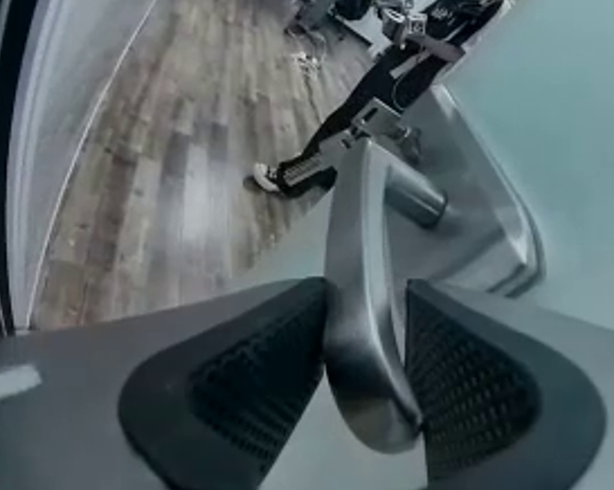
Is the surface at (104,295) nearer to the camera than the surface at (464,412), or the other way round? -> the surface at (464,412)
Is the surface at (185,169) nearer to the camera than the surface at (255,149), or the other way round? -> the surface at (185,169)
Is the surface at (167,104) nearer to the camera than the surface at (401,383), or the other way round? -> the surface at (401,383)
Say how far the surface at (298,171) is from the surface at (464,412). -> approximately 1.57 m
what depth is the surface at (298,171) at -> approximately 1.61 m
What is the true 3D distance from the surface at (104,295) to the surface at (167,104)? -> approximately 0.98 m
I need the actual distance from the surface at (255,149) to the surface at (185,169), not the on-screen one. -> approximately 0.43 m
